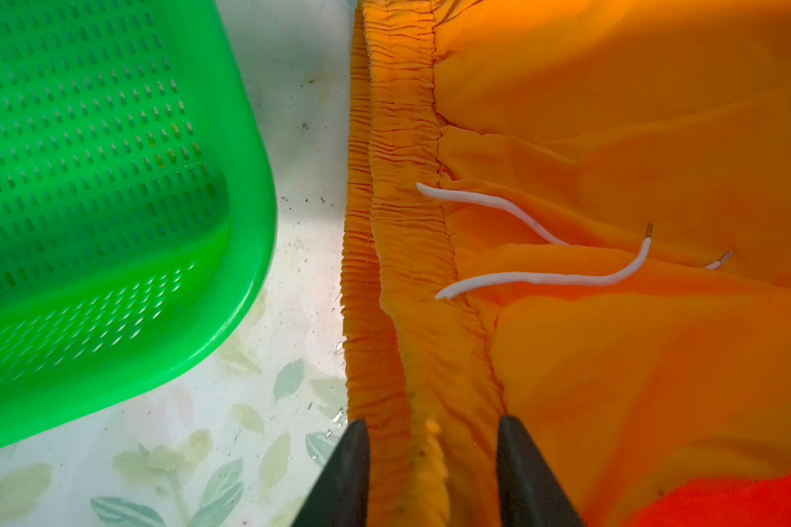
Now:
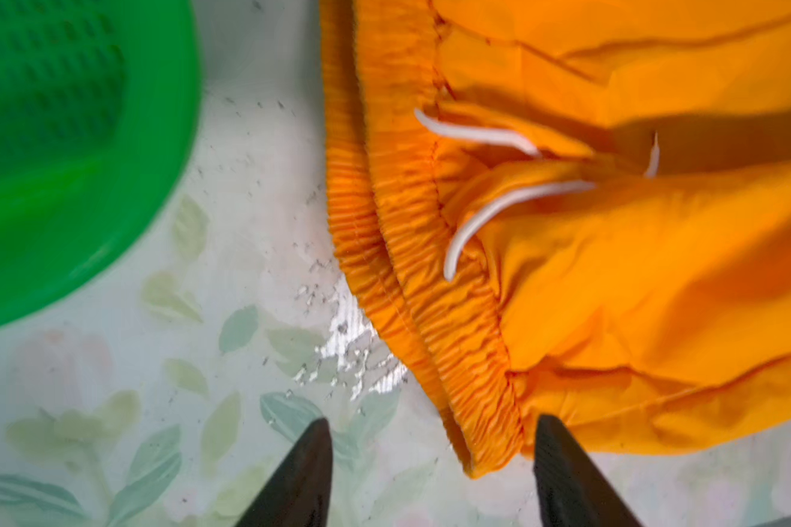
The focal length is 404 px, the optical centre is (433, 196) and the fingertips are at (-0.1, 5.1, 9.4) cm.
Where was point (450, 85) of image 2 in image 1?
[450, 170]
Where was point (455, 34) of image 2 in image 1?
[454, 130]
